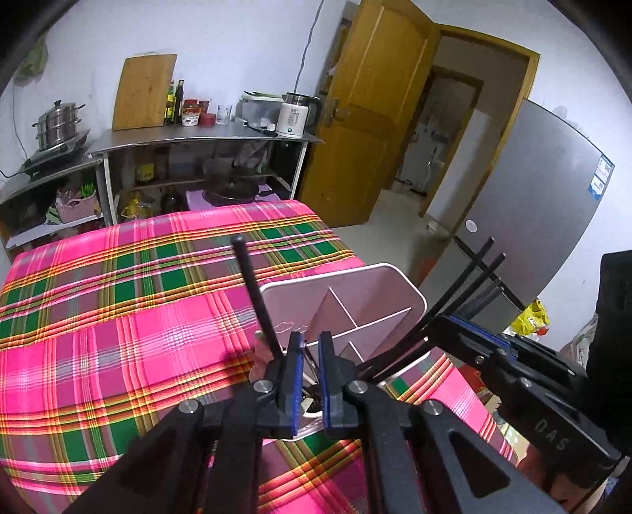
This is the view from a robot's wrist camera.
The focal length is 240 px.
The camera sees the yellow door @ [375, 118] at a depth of 137.0 cm.
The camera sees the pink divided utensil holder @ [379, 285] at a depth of 25.4 cm.
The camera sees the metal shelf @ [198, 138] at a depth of 84.3 cm.
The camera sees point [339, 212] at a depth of 188.7 cm.
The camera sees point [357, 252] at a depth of 182.8 cm.
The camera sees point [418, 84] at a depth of 127.5 cm.
